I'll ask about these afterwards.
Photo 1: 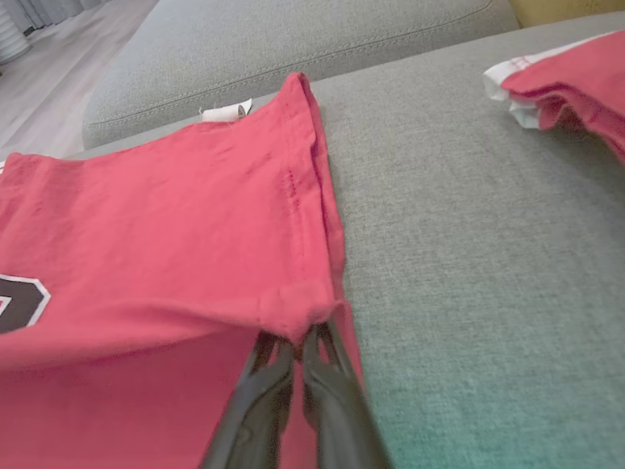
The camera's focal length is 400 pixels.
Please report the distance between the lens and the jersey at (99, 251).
Depth: 19.9 centimetres.
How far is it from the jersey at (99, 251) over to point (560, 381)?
About 20.4 centimetres, straight-line.
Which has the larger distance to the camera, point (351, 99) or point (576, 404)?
point (351, 99)
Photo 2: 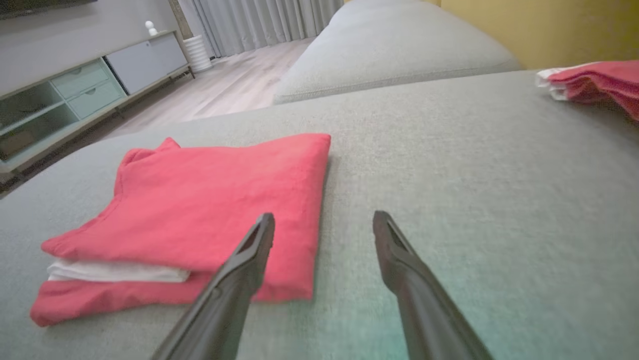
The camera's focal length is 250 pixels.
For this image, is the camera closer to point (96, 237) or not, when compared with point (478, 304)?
No.
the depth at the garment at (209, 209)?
Its depth is about 15.9 centimetres.
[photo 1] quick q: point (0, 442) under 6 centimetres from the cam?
No.
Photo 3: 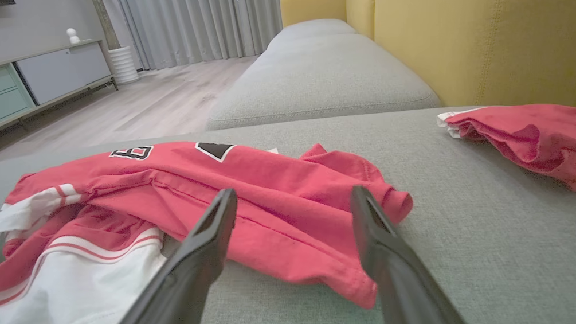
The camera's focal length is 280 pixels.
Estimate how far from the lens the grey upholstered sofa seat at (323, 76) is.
I'd estimate 73.1 centimetres.
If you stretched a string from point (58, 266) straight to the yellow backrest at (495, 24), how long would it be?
Close to 68.0 centimetres.
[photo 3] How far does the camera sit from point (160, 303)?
That's 6.2 centimetres.
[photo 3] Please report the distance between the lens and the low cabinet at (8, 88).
Estimated at 181.5 centimetres.
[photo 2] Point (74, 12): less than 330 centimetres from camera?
Yes.
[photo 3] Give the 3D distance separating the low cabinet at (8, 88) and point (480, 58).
Somewhere around 257.2 centimetres.
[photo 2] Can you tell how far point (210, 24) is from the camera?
Looks like 329.5 centimetres.
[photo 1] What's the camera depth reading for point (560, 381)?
Its depth is about 11.5 centimetres.
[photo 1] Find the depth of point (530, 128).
Somewhere near 20.0 centimetres.
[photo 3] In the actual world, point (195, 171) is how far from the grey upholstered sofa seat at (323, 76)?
Around 56.7 centimetres.
